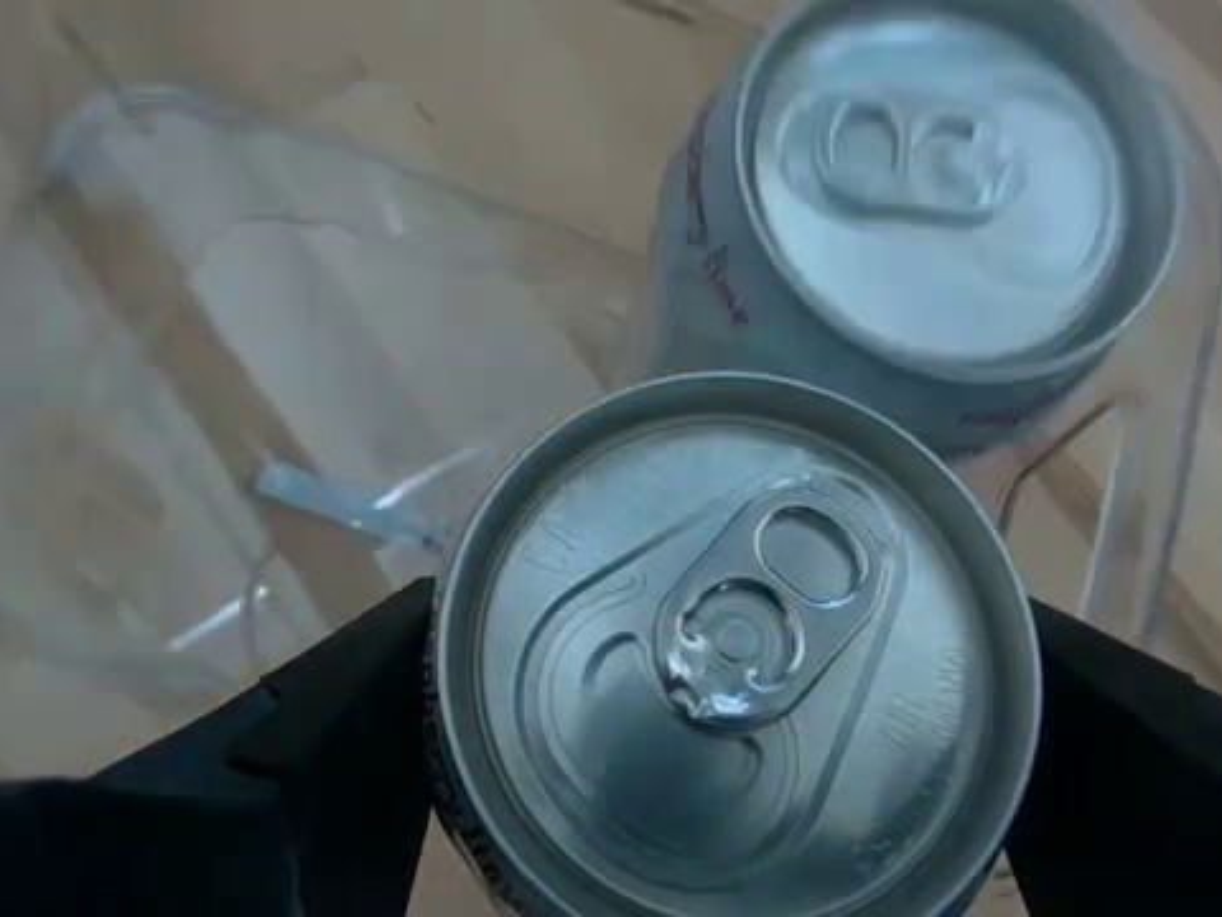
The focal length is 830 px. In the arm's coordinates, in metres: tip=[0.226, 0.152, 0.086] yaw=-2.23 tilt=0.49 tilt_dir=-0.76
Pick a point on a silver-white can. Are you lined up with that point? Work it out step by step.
Silver-white can: at (920, 205)
Where the gripper would land: (690, 602)
Error right in the image ≈ 0.031 m
Error up in the image ≈ 0.053 m
Image right, in the arm's axes = (cos(yaw), sin(yaw)) = (cos(-2.23), sin(-2.23)) = (-0.612, -0.790)
Image up, in the arm's axes = (-sin(yaw), cos(yaw)) = (0.790, -0.612)
Move = error right × image right + error up × image up = 0.031 × (-0.612, -0.790) + 0.053 × (0.790, -0.612) = (0.023, -0.057) m
Target = tip + move = (0.226, 0.152) + (0.023, -0.057) = (0.249, 0.095) m
Length of the move = √(0.023² + (-0.057)²) = 0.061 m
Lined up (within 0.02 m)? 0.061 ≥ 0.02, so no
